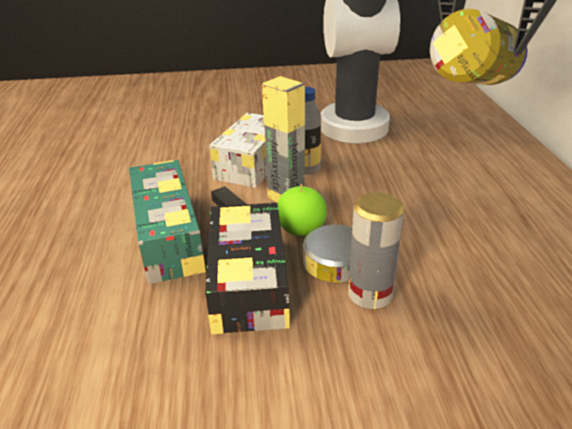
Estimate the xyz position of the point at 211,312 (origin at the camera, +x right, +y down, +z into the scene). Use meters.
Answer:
(-0.081, 0.106, 0.555)

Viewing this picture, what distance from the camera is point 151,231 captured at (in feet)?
2.039

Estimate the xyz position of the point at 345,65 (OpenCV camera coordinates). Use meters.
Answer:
(0.104, -0.263, 0.901)

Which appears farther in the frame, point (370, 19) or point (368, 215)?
point (370, 19)

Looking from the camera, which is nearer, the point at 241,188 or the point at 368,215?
the point at 368,215

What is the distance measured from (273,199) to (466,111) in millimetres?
515

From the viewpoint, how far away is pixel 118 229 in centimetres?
74.4

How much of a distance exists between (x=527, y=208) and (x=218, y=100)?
2.226ft

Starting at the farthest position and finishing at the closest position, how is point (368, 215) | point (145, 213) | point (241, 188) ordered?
point (241, 188) → point (145, 213) → point (368, 215)

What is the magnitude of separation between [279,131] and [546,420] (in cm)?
46.5

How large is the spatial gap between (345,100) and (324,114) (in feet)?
0.187

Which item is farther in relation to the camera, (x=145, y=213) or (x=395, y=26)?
(x=395, y=26)

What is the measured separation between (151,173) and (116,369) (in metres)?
0.301

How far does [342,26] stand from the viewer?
0.840 m

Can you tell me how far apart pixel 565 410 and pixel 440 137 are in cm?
58.5

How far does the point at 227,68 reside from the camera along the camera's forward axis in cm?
131.0

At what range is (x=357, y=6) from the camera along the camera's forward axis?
0.829m

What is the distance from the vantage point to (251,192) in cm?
81.8

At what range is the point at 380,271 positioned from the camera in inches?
22.11

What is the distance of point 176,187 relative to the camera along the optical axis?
27.76 inches

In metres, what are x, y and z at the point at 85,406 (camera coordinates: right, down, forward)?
(-0.196, 0.187, 0.501)

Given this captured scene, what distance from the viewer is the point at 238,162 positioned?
2.671 ft

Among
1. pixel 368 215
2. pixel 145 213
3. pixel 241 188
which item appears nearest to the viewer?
pixel 368 215
